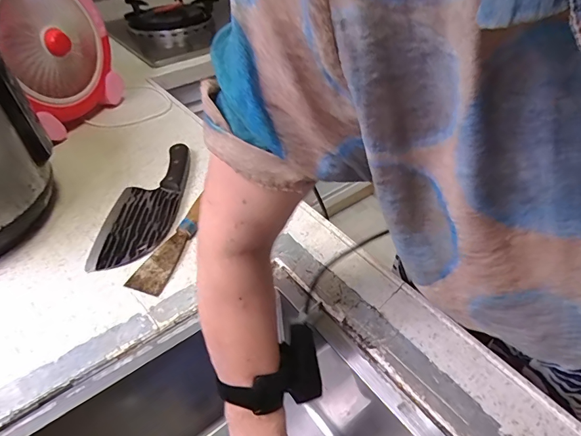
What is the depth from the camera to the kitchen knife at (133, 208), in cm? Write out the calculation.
Edges: (183, 143), (103, 270)
Real span across the view ≈ 21.1 cm
Span in pixels = sqrt((183 - 103)^2 + (270 - 143)^2) = 150 px
Focal length ≈ 400 px
Distance from the camera = focal length * real span / span in pixels = 400 * 21.1 / 150 = 56.3 cm
